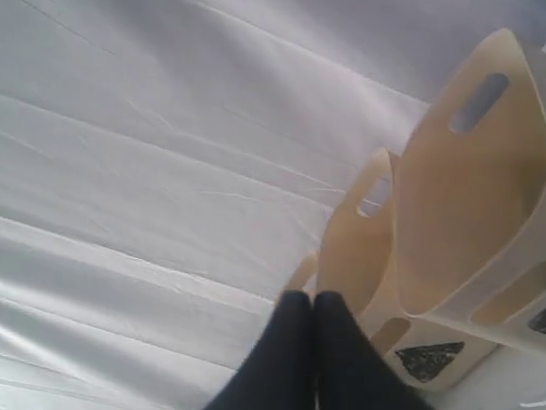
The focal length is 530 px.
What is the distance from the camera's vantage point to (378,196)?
2.302 ft

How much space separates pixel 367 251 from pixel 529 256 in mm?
390

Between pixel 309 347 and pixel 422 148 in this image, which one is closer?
pixel 309 347

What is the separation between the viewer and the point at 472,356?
1.640 ft

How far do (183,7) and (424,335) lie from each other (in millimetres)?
531

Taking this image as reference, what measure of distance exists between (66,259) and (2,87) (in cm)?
35.8

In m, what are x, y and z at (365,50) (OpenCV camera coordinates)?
(0.130, -0.217, 0.740)

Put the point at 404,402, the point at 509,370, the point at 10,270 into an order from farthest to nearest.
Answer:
the point at 10,270, the point at 509,370, the point at 404,402

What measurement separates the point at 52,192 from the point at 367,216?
1.877 ft

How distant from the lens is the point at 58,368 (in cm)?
123.7

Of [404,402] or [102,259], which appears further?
[102,259]

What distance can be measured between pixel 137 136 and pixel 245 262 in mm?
313

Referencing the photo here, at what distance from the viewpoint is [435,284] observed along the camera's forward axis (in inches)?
17.82

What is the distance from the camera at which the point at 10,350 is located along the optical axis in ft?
3.995

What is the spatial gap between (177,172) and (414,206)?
491mm

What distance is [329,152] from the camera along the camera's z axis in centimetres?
85.5

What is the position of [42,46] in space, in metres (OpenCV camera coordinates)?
(-0.334, -0.229, 0.787)

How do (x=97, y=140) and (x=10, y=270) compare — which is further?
(x=10, y=270)

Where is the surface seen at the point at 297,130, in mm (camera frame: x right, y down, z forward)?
(39, -118, 835)

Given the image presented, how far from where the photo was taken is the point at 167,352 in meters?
1.178

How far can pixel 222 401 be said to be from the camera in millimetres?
78

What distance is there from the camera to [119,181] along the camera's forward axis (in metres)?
0.932

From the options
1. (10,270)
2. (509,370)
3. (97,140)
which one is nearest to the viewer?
(509,370)
